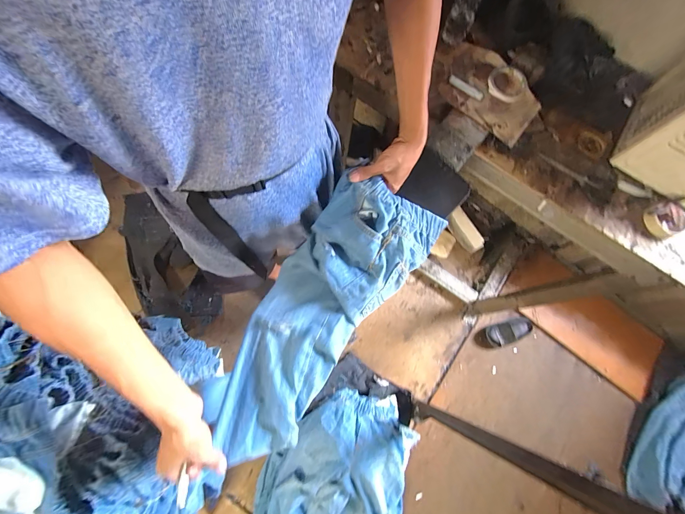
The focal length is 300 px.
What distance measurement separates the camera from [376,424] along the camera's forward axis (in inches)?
44.19

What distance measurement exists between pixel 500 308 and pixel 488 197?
1.878 feet

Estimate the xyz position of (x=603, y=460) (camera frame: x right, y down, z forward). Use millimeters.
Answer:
(1075, 839, 1221)

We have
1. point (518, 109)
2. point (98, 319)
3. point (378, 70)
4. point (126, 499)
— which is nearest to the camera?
point (98, 319)

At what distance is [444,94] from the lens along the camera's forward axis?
2.159ft

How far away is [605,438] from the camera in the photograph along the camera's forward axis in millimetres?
1262

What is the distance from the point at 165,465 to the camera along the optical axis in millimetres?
396

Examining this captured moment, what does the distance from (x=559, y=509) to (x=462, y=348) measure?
726 millimetres

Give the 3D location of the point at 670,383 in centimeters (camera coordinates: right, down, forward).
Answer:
(140.3, 54.2, 126.6)

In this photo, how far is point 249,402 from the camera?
483 millimetres

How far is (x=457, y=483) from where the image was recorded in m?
1.264

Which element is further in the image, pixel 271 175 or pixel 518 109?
pixel 518 109

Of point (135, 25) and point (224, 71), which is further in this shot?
point (224, 71)

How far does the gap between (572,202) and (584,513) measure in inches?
57.85

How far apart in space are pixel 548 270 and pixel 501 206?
360 millimetres

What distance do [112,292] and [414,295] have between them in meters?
1.226

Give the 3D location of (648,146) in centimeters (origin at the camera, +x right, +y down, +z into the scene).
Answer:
(66.2, -23.8, 64.0)

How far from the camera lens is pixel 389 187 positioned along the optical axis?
0.530 meters

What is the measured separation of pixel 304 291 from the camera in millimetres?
524

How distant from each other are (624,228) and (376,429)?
0.978 m

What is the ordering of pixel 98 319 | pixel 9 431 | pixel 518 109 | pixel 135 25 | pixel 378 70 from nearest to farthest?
pixel 135 25, pixel 98 319, pixel 9 431, pixel 518 109, pixel 378 70

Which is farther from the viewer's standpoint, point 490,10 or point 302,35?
point 490,10

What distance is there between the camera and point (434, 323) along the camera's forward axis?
4.576ft
